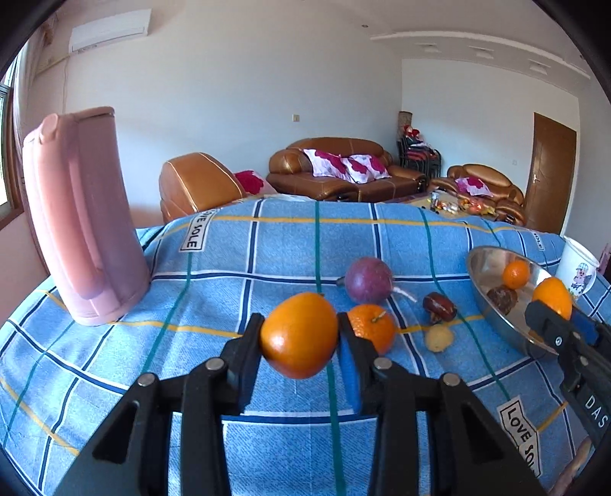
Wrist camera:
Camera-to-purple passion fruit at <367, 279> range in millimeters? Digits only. 212
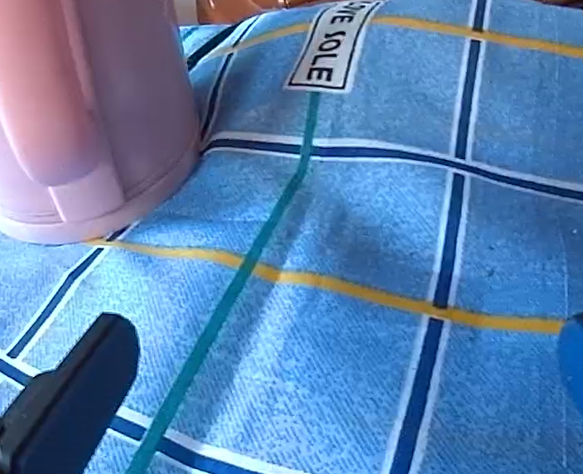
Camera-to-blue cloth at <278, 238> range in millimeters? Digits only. 216
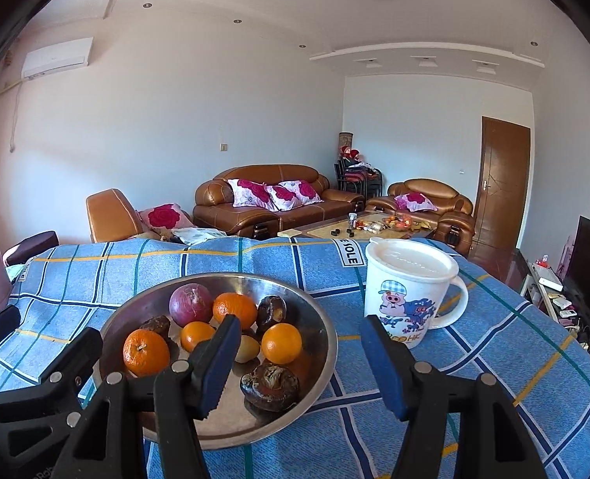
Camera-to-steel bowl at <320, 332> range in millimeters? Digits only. 212
